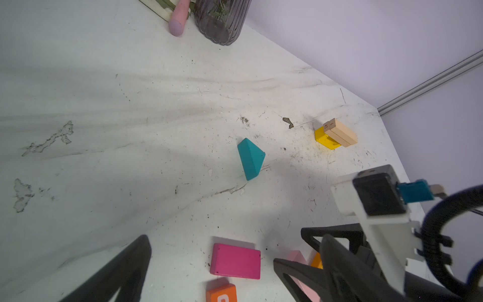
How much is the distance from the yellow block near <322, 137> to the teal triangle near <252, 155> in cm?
Approx. 23.1 cm.
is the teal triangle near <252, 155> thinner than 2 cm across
No.
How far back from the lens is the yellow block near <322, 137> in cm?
Approx. 39.9 cm.
